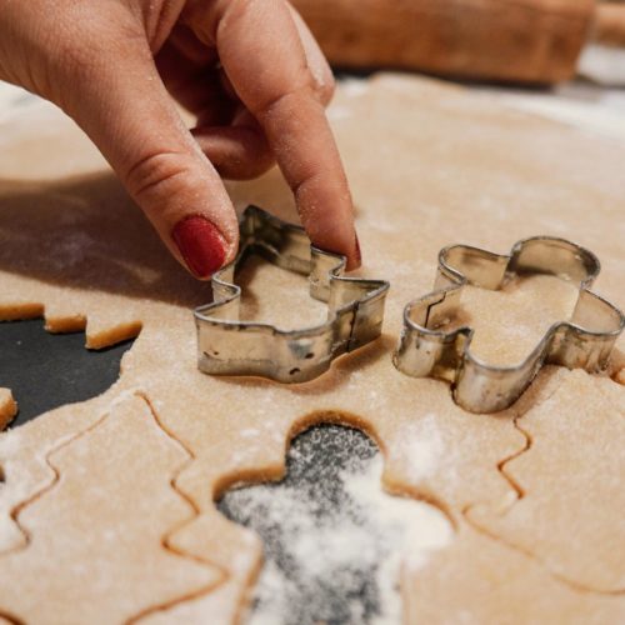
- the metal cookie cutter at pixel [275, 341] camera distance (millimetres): 273
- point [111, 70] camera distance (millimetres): 282
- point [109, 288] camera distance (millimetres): 317
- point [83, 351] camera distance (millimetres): 303
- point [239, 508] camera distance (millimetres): 258
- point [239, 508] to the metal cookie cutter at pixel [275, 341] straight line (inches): 2
